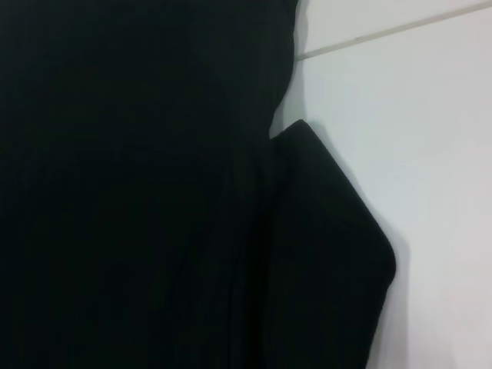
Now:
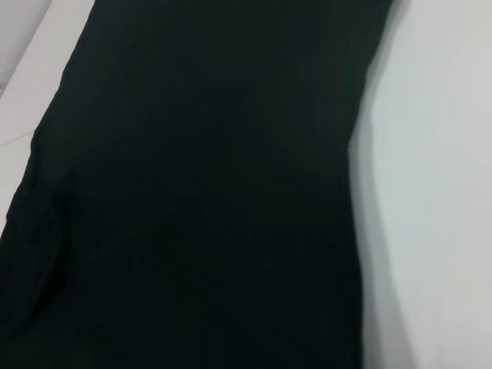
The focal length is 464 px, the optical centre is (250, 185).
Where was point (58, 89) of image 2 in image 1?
out of view
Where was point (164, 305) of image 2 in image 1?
out of view
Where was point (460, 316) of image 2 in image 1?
out of view
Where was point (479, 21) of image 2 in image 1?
[399, 145]
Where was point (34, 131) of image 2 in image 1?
out of view
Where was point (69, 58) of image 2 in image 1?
out of view
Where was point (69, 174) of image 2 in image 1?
out of view
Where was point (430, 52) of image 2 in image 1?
[351, 170]
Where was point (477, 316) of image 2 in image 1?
out of view
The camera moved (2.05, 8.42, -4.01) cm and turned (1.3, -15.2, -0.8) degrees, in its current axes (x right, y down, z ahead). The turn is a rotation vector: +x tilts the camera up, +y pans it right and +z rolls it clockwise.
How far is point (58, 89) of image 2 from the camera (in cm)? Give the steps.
In image 1: out of view, so can't triangulate
Depth ≈ 71.6 cm
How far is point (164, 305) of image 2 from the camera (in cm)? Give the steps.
In image 1: out of view, so can't triangulate
Depth ≈ 33.7 cm
